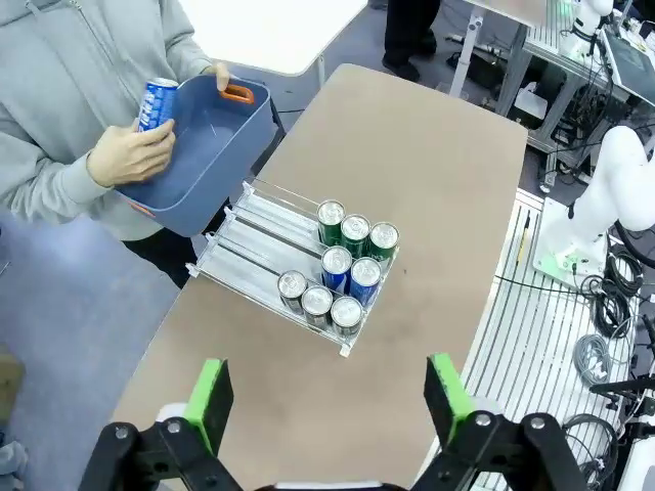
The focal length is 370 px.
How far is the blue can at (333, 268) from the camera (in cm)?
60.3
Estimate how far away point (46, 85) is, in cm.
41.6
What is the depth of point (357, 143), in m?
0.90
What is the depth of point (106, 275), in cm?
172.7
